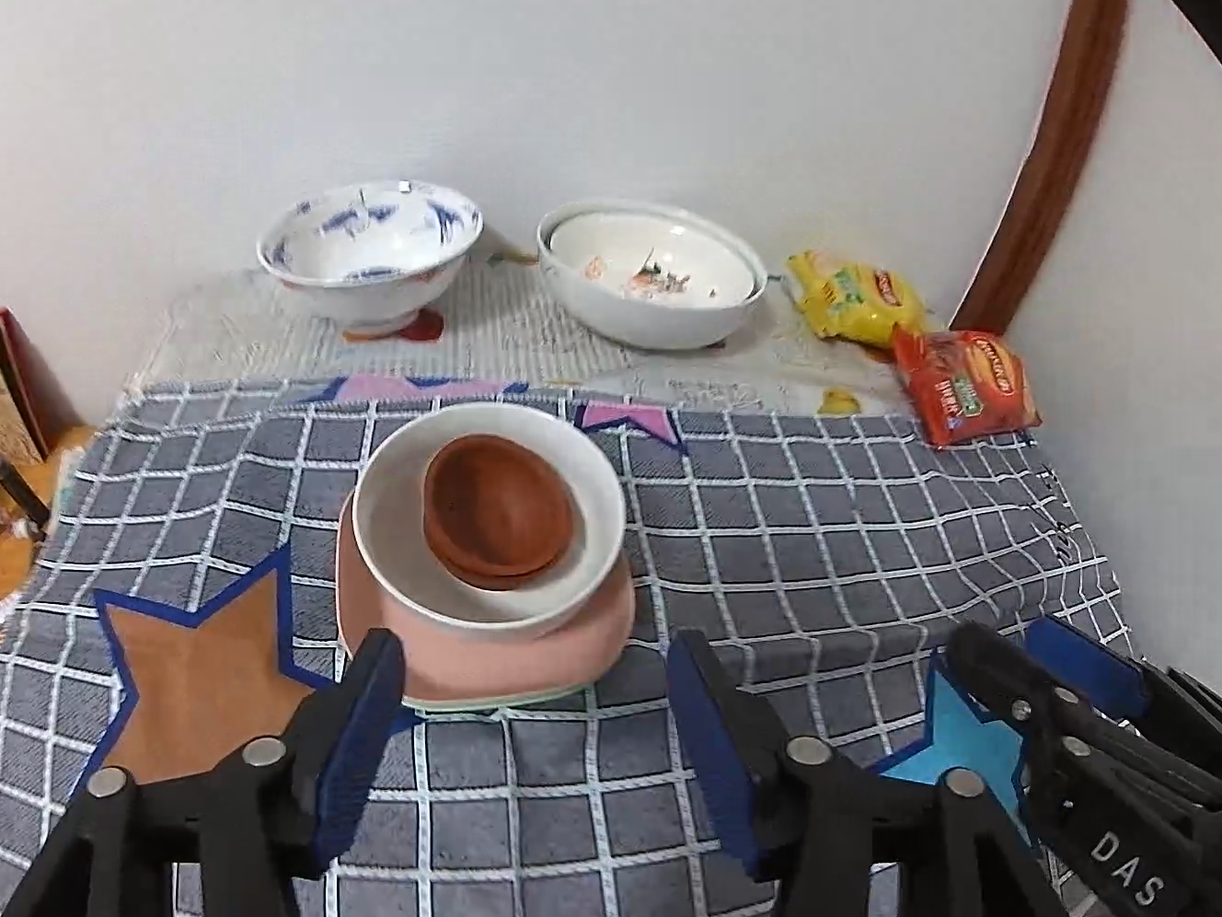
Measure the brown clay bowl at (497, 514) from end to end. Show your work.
Physical span ≈ 7.4 cm
Endpoints: (501, 437), (501, 589)
Apparent span = 589 - 437 = 152 px
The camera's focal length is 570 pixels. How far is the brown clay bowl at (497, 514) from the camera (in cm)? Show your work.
Depth = focal length × physical span / apparent span = 570 × 7.4 / 152 = 27.8 cm
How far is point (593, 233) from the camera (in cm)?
48.4
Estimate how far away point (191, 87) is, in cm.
33.8
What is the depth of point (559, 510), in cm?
27.5
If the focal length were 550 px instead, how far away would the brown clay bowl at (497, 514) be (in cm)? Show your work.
Depth = focal length × physical span / apparent span = 550 × 7.4 / 152 = 26.8 cm
